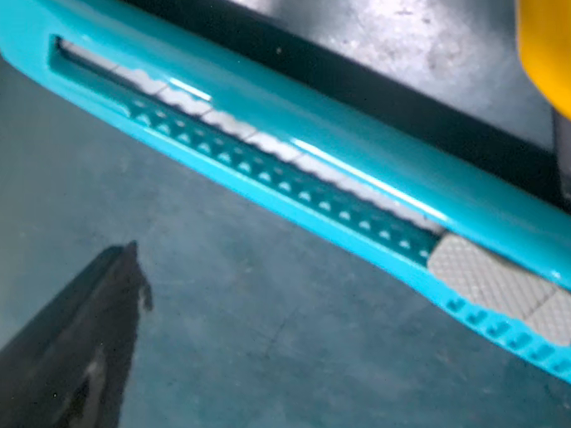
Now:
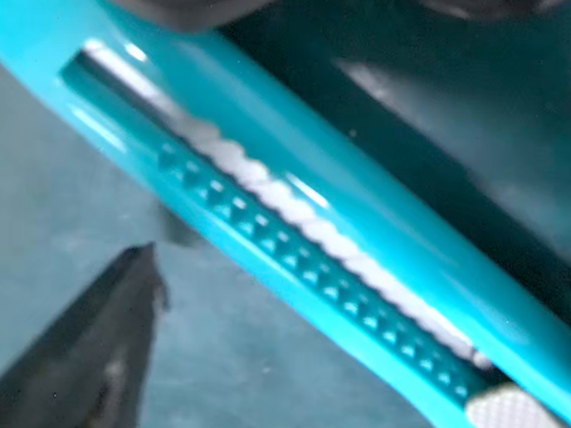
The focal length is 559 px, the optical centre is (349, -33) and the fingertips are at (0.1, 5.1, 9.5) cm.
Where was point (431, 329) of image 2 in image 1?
[388, 208]
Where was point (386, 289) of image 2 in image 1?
[337, 180]
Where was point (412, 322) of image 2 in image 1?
[368, 203]
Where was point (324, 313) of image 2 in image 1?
[288, 205]
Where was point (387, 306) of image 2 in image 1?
[341, 193]
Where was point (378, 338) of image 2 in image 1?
[336, 218]
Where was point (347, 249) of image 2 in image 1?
[292, 152]
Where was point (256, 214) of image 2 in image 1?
[214, 138]
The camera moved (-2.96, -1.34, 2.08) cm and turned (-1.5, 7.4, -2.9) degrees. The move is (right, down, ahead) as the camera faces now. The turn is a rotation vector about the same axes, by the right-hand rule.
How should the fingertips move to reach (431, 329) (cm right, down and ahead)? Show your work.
Same point in image 1: (388, 208)
Lens distortion: small
Corrected for the turn = (388, 208) rotated by (1.5, -7.4, 2.9) degrees = (304, 191)
Disparity in y = 191 - 329 = -138 px
Pixels from centre = 191 - (-33) = 224 px
Depth = (focal length · move down - pixels from centre · move ahead) / disparity = (559 · (-1.34) - 224 · 2.08) / (-138) = (-749.06 - 465.92) / (-138) = -1214.98 / (-138) = 8.8 cm
Right of the camera ≈ 1.3 cm
Down from the camera ≈ 5.3 cm
From the fingertips = (right, down, depth) - fingertips = (1.3, 5.3, 8.8) - (0.1, 5.1, 9.5) = (1.2, 0.2, -0.7) cm
Would closing now pinch that exact spot? yes
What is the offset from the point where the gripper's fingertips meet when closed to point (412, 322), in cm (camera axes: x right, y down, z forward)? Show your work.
Same point in image 1: (368, 203)
Lens distortion: small
Corrected for the turn = (368, 203) rotated by (1.5, -7.4, 2.9) degrees = (284, 186)
Disparity in y = 186 - 322 = -136 px
Pixels from centre = 186 - (-33) = 219 px
Depth = (focal length · move down - pixels from centre · move ahead) / disparity = (559 · (-1.34) - 219 · 2.08) / (-136) = (-749.06 - 455.52) / (-136) = -1204.58 / (-136) = 8.9 cm
Right of the camera ≈ 1.0 cm
Down from the camera ≈ 5.2 cm
From the fingertips = (right, down, depth) - fingertips = (1.0, 5.2, 8.9) - (0.1, 5.1, 9.5) = (0.9, 0.1, -0.6) cm
Would closing now pinch that exact spot? yes
